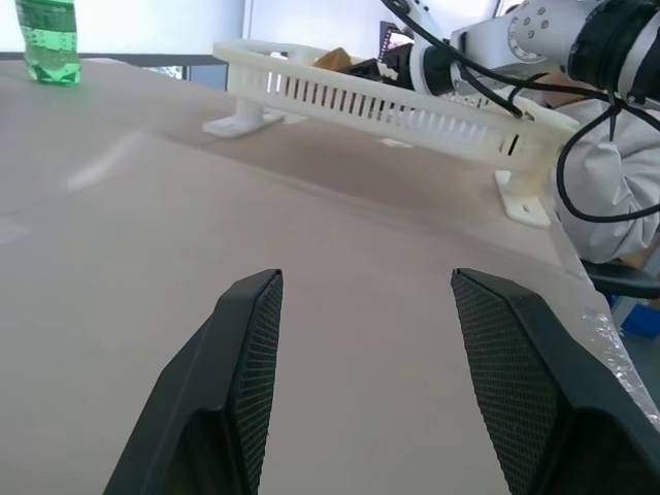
- nearest to cam (the spot at pixel (258, 203)|the spot at pixel (586, 370)): the spot at pixel (586, 370)
- the spot at pixel (260, 303) to the spot at pixel (6, 387) dist: 14 cm
- shallower of the spot at pixel (508, 340) and the spot at pixel (26, 473): the spot at pixel (508, 340)
- the spot at pixel (250, 111) range from camera: 49 cm
- far object the spot at pixel (260, 303) vs the spot at pixel (6, 387): the spot at pixel (6, 387)
